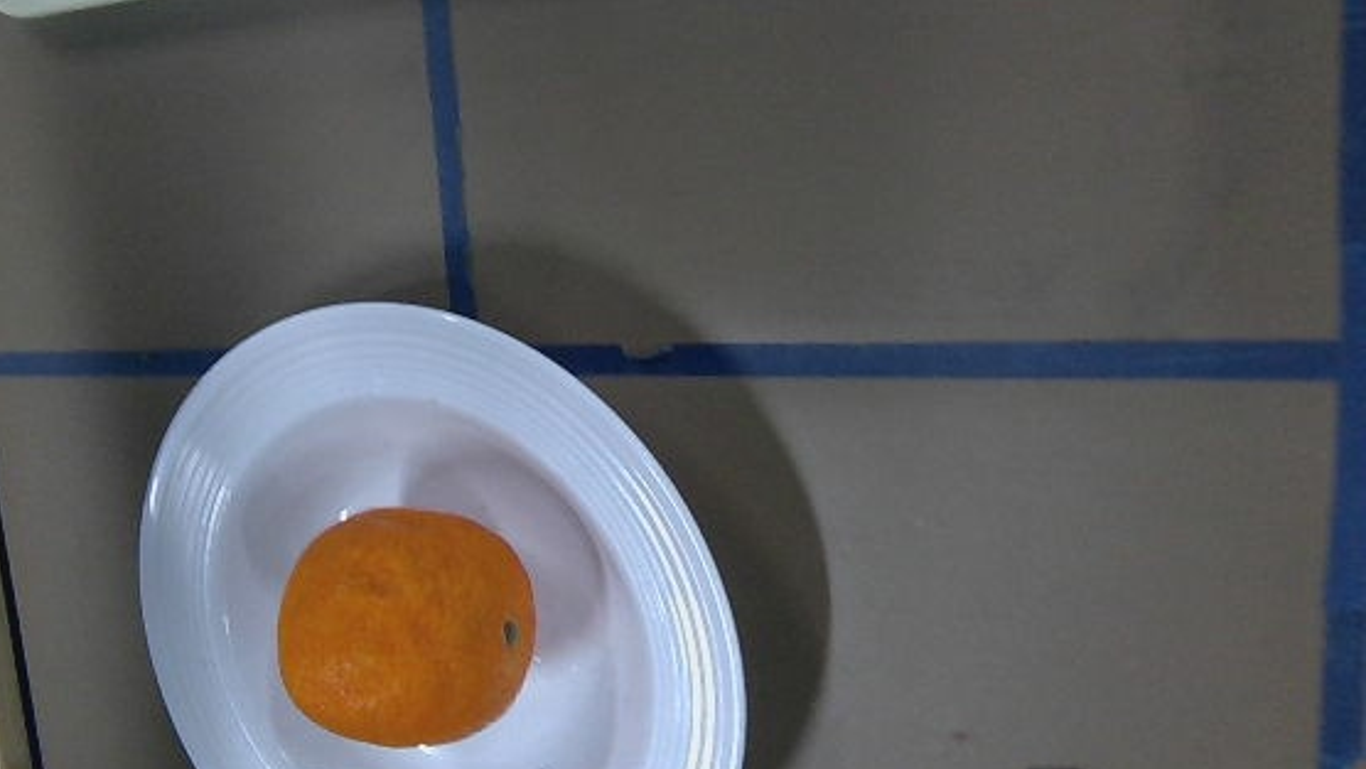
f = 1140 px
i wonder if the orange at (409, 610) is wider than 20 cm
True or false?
false

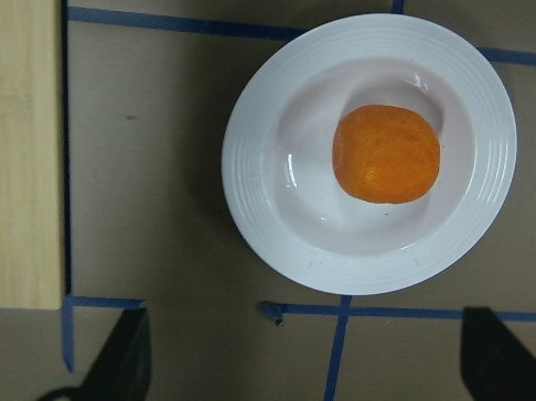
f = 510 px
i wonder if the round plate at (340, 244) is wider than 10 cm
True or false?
true

